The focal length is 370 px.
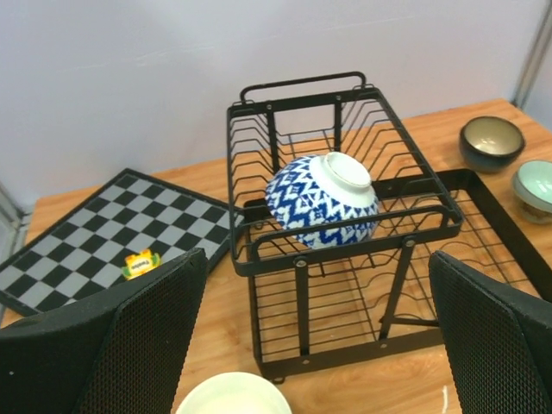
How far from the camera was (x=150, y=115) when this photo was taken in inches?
29.12

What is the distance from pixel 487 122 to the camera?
27.72 inches

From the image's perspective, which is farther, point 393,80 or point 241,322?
point 393,80

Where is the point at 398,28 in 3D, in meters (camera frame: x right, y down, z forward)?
(0.247, -0.361, 0.732)

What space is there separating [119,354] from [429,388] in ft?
1.526

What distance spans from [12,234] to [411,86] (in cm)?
87.5

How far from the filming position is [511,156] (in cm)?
64.5

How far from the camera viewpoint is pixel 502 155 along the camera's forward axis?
2.109ft

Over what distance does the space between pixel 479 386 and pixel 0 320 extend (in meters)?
0.697

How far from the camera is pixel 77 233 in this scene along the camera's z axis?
684 mm

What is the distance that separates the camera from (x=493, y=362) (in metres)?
0.087

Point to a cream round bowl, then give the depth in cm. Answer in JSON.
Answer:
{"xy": [230, 395], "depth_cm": 40.3}

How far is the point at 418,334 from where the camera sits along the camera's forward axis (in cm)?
44.0

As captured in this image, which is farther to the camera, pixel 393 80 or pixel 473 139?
pixel 393 80

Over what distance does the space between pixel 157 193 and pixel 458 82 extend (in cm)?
72.3

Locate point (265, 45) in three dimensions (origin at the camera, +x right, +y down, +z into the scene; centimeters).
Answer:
(-1.9, -30.1, 70.0)

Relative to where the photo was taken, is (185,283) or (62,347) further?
(185,283)

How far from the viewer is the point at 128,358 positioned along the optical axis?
92 millimetres
